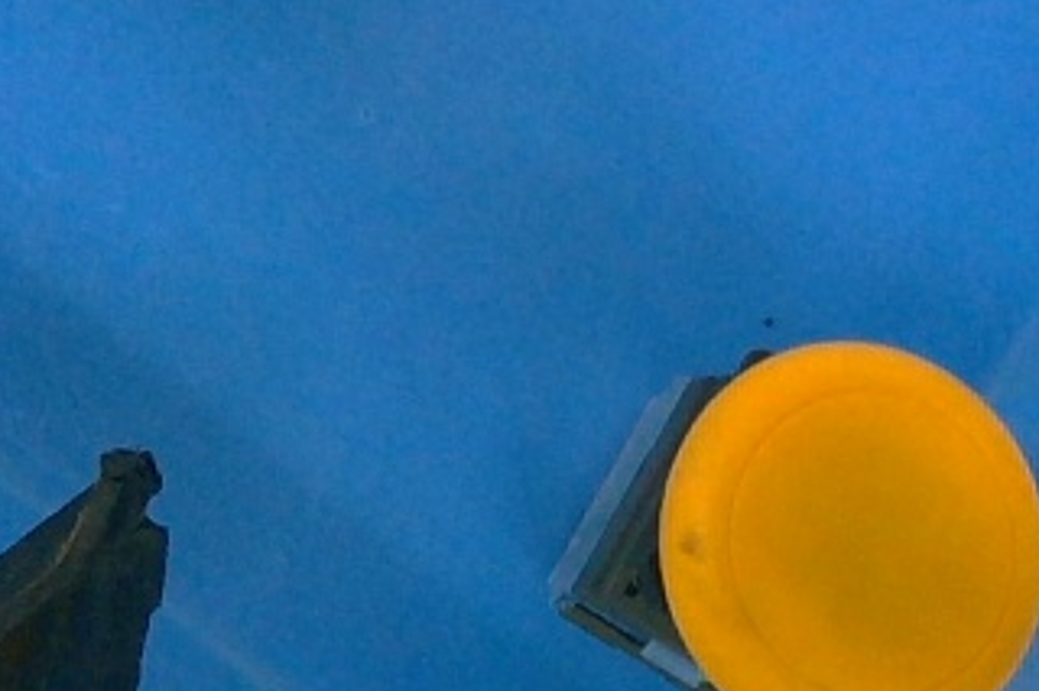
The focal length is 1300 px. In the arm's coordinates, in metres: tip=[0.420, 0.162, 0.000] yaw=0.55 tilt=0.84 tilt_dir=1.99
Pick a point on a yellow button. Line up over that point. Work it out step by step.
Yellow button: pixel (852, 546)
Going straight down, the gripper lands at: (646, 543)
Gap right in the picture ≈ 0.018 m
Gap up in the picture ≈ -0.001 m
Picture right, in the arm's axes = (cos(yaw), sin(yaw)) = (cos(0.55), sin(0.55)) = (0.853, 0.523)
Picture up, in the arm's axes = (-sin(yaw), cos(yaw)) = (-0.523, 0.853)
Move = gap right × picture right + gap up × picture up = 0.018 × (0.853, 0.523) + (-0.001) × (-0.523, 0.853) = (0.016, 0.009) m
Goal = tip + move = (0.420, 0.162) + (0.016, 0.009) = (0.436, 0.171) m
Distance to move = √(0.016² + 0.009²) = 0.018 m
Lined up before moving (within 0.02 m)? 0.018 < 0.02, so yes
